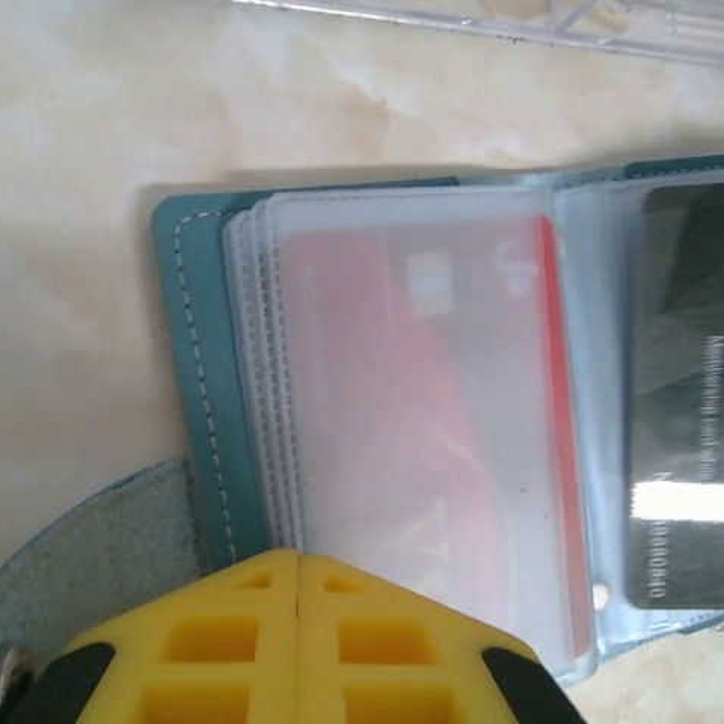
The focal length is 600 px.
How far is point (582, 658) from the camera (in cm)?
11.3
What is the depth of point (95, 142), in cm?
9.3
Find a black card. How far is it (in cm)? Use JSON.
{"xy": [706, 512], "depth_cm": 11.8}
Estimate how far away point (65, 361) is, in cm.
9.1
